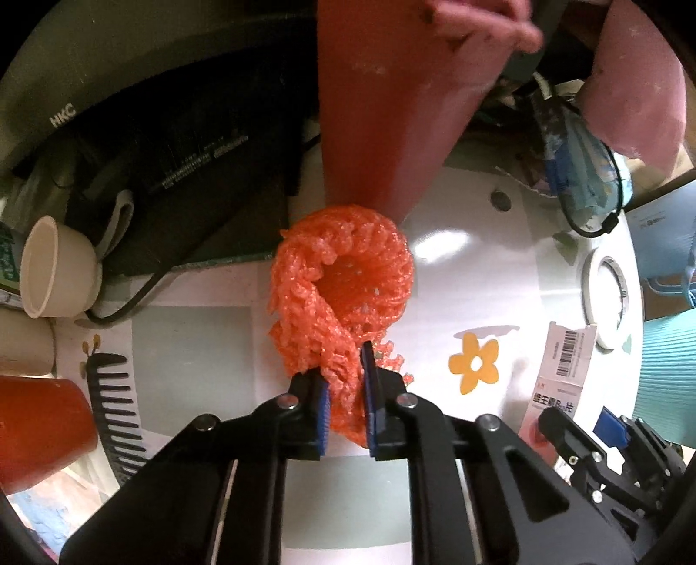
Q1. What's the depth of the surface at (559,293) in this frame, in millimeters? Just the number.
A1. 172

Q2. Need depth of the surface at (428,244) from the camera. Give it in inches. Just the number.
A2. 6.8

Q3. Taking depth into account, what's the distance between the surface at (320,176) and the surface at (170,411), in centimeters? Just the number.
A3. 20.2

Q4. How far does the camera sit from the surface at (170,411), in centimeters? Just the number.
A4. 14.8

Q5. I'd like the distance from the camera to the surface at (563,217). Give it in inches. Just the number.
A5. 7.2

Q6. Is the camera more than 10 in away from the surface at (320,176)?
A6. no

